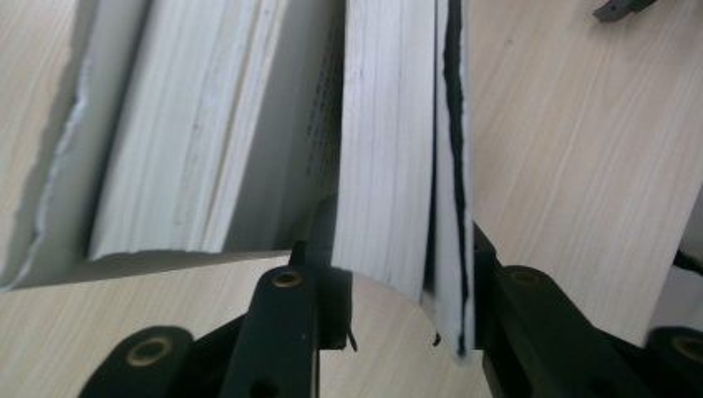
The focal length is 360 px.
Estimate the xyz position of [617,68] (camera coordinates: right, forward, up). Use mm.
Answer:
(187, 251, 92)

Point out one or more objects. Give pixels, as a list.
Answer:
- book (251,140)

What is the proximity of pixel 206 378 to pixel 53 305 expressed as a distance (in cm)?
30.4

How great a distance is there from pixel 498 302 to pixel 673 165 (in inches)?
9.92

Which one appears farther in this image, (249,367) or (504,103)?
(504,103)

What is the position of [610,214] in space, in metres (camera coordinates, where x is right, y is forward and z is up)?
(0.173, 0.238, -0.010)

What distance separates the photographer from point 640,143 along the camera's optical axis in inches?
9.53

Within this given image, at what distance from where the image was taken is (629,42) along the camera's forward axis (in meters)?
0.252

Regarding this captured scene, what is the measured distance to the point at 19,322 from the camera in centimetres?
27.8

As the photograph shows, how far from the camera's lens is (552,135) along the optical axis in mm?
250

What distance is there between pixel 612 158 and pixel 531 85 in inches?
2.91

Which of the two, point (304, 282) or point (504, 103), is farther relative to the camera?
point (504, 103)

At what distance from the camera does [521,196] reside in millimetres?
248

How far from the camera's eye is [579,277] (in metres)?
0.236

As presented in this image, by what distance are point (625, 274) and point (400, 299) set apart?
0.147 meters

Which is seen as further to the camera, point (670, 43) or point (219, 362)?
point (670, 43)

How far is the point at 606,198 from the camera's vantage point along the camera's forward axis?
24.0 cm

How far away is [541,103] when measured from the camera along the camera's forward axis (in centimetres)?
25.4
